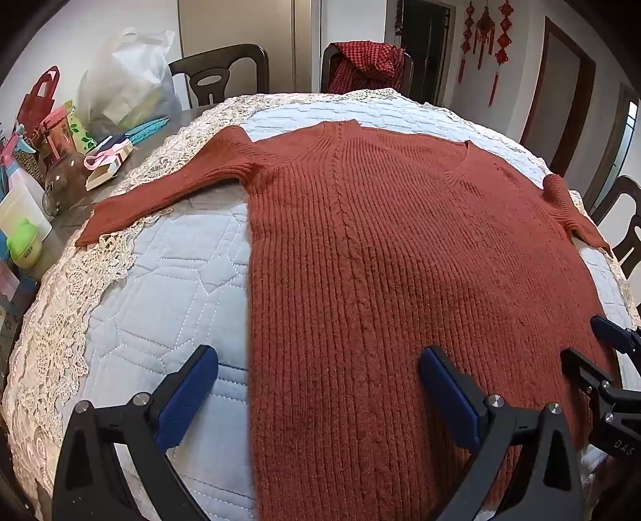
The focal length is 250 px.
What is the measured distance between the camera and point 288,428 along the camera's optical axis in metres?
0.08

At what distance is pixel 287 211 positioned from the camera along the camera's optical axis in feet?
0.53

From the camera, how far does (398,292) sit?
123 millimetres

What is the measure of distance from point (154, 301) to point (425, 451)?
0.16m

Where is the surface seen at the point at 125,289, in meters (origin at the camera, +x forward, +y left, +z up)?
(0.130, 0.129, -0.009)

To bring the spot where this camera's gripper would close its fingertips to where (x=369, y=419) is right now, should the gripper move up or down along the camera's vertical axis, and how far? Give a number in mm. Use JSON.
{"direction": "down", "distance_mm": 23}

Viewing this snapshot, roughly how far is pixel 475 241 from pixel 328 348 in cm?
13.1

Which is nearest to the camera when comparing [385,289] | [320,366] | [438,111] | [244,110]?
[320,366]

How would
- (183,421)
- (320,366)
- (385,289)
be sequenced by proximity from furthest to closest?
(385,289) > (320,366) > (183,421)

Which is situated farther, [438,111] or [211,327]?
[438,111]

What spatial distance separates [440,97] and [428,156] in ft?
11.60

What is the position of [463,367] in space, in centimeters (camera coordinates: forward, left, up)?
(9.7, -7.0, -4.4)

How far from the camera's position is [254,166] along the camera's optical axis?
17.9cm

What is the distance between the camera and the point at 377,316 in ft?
0.38

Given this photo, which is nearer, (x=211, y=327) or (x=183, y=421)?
(x=183, y=421)

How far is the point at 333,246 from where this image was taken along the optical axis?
142 millimetres

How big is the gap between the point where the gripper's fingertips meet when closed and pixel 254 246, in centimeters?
6.6

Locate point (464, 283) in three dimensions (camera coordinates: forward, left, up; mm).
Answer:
(126, -86, -5)

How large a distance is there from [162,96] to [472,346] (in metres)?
0.84

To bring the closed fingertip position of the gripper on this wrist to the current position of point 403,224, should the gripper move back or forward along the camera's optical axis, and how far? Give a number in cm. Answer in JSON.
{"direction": "forward", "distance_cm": 2.6}

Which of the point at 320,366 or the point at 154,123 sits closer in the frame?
the point at 320,366

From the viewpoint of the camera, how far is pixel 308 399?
0.303 ft

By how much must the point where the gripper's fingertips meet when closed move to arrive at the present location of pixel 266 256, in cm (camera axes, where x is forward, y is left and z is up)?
(0.7, 2.8, 4.6)

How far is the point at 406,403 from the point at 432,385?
13mm

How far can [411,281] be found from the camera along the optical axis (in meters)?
0.13

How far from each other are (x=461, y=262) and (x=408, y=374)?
0.269 feet

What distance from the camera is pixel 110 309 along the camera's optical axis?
120 millimetres
